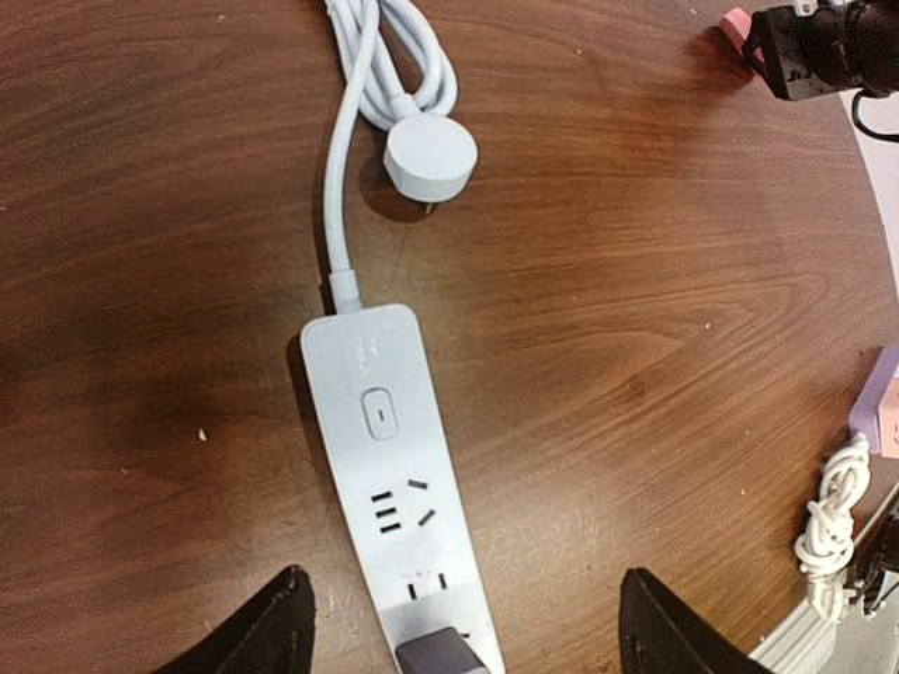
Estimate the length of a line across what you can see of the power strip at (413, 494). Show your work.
Actual size: about 4.3 cm
Endpoints: (344, 512), (456, 484)
Size in the image = sqrt((456 - 344)^2 + (512 - 484)^2) = 115 px
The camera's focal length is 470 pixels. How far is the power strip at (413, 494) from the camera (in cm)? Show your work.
Distance from the camera = focal length * actual size / size in the image = 470 * 4.3 / 115 = 17.6 cm
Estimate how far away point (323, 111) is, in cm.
19.3
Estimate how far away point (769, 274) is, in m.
0.303
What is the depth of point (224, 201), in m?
0.176
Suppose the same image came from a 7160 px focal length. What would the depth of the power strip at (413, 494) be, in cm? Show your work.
Distance from the camera = focal length * actual size / size in the image = 7160 * 4.3 / 115 = 267.7 cm
